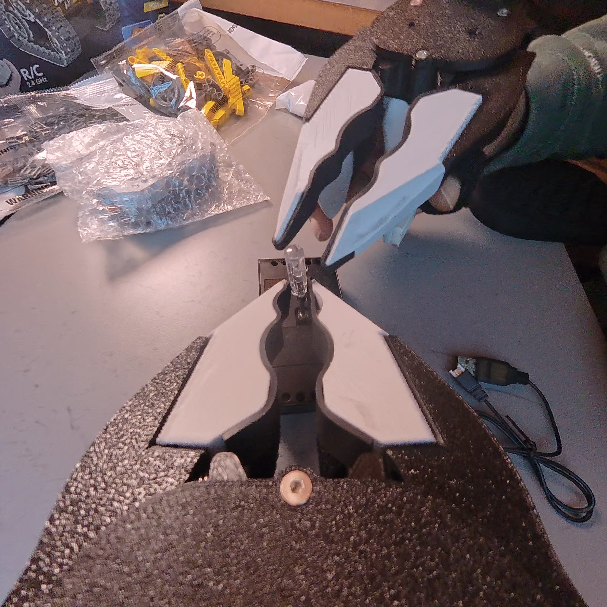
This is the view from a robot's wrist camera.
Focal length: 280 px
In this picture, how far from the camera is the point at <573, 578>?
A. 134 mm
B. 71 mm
A

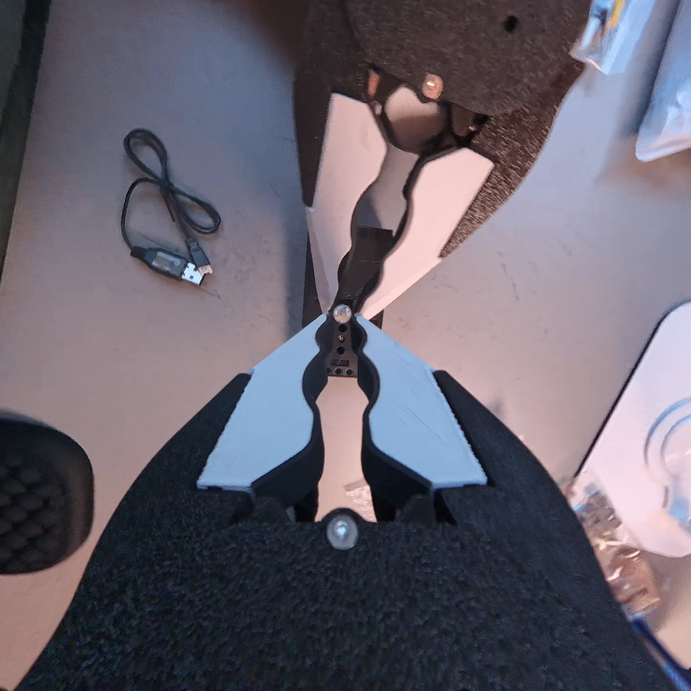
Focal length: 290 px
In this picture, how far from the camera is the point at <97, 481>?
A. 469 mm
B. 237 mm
B

